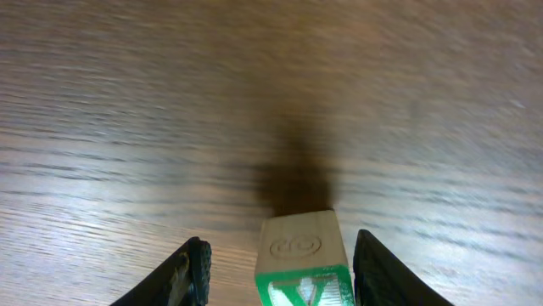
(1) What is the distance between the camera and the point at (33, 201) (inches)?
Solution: 4.8
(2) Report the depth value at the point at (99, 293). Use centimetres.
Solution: 13.9
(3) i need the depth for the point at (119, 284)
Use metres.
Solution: 0.135
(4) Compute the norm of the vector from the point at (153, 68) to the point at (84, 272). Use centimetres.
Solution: 10.9
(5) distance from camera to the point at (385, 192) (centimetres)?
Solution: 10.5
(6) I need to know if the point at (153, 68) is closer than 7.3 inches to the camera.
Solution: Yes
